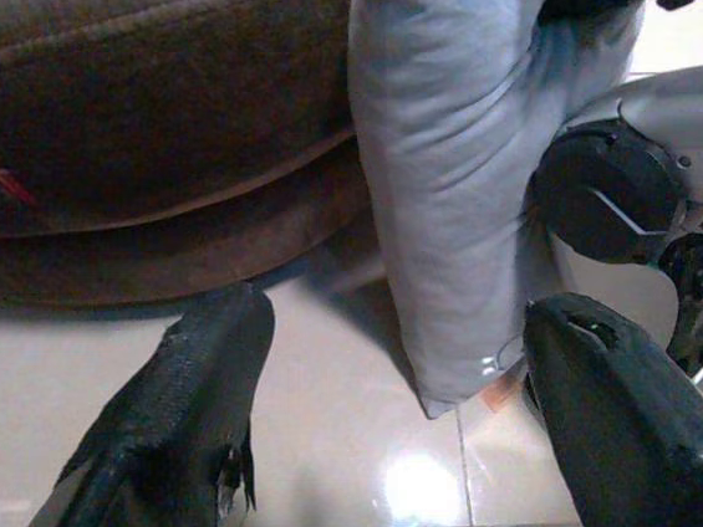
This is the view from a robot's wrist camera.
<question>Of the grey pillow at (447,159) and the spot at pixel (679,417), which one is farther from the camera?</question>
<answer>grey pillow at (447,159)</answer>
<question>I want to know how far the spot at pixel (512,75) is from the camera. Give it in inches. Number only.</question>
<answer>10.6</answer>
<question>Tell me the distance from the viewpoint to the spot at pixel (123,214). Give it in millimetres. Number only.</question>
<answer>372</answer>
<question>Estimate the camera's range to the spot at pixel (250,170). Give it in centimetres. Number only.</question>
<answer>37.8</answer>
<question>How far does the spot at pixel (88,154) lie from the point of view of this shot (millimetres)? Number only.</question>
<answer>308</answer>
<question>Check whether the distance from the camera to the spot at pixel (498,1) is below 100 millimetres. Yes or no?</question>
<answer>no</answer>
